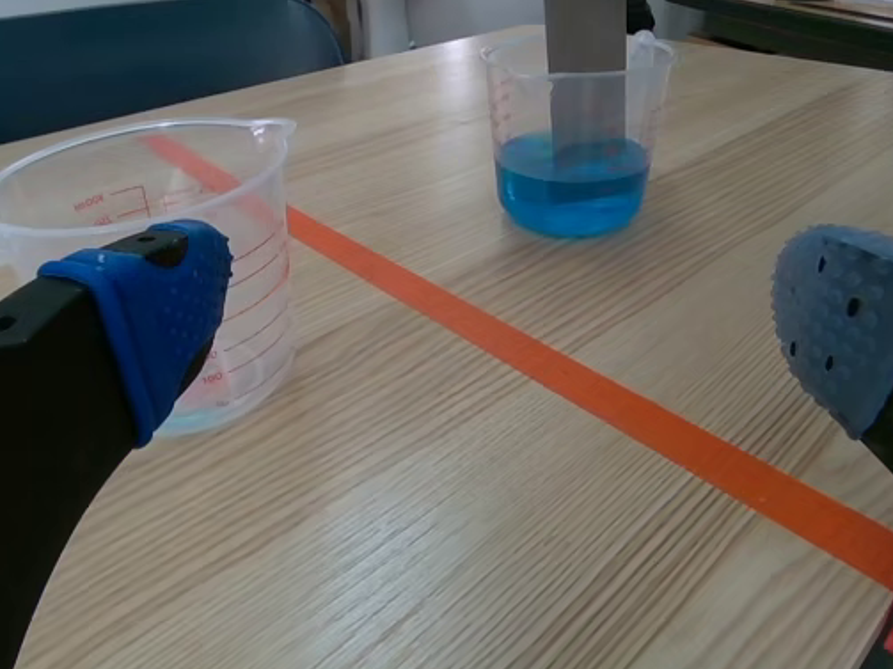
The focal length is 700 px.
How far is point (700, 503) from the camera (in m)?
0.202
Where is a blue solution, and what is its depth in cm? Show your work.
Pixel: (584, 194)
Edges: (498, 181), (643, 191)
Apparent span = sqrt((643 - 498)^2 + (191 - 181)^2) = 145 px
Real span: about 7.2 cm
Depth = focal length * real span / apparent span = 700 * 7.2 / 145 = 34.8 cm
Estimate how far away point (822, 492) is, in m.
0.204
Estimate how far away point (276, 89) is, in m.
0.642
